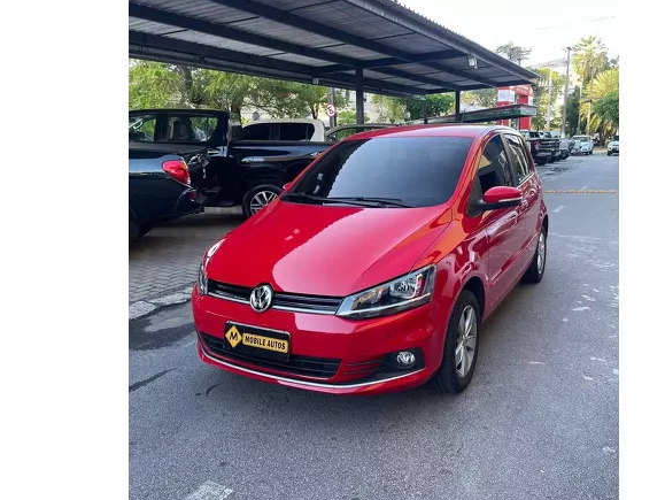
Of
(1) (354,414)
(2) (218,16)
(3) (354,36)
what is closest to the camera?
(1) (354,414)

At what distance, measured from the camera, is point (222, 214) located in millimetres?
11496

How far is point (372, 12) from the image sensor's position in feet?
33.4

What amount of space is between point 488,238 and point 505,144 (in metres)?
1.48

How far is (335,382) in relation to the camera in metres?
2.87

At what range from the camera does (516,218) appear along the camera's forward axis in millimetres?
4265

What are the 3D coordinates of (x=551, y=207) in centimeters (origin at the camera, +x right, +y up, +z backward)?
(481, 93, -1145)

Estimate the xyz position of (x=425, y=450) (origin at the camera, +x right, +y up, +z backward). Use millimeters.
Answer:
(486, -1045, -2772)

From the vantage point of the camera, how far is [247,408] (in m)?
3.30

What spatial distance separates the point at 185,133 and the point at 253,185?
1382mm

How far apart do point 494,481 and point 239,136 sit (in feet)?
33.2

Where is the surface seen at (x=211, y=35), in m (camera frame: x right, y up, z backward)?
(-2.49, 4.45, -11.37)

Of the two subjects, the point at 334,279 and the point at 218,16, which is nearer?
the point at 334,279

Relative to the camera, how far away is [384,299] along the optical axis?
2.86 meters

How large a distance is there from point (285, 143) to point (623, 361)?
29.5ft

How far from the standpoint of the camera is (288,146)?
946cm

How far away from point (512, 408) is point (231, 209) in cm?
982

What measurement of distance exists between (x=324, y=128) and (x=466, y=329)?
345 inches

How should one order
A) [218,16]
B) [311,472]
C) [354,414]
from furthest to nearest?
[218,16]
[354,414]
[311,472]

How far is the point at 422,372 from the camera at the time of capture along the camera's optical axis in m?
2.93

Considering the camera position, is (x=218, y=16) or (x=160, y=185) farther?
(x=218, y=16)

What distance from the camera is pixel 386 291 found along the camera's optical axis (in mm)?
2870

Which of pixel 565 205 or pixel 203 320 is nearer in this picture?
pixel 203 320
